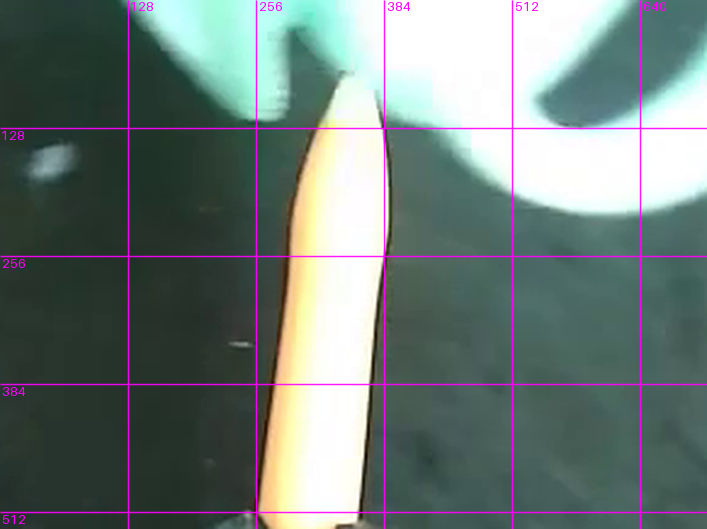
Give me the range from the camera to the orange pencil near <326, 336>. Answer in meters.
0.137 meters.

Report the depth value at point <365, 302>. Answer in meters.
0.141 meters.

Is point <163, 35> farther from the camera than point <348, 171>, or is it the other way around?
Point <163, 35>.

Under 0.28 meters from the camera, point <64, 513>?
Yes.

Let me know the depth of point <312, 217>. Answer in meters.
0.141 meters.

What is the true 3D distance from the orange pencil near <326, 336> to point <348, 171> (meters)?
0.022 meters.

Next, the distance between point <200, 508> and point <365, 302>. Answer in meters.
0.037 meters.

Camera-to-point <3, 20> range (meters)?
0.162 meters.

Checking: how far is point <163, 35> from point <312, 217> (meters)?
0.042 meters.

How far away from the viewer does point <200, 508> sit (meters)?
0.148 meters.

